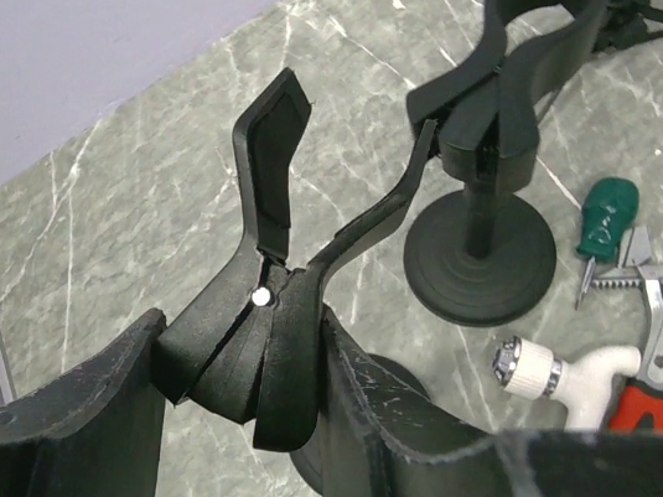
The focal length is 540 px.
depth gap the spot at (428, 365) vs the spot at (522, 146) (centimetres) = 21
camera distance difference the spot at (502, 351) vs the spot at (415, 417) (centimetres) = 29
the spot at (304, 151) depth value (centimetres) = 49
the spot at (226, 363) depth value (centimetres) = 12
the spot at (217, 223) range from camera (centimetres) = 49
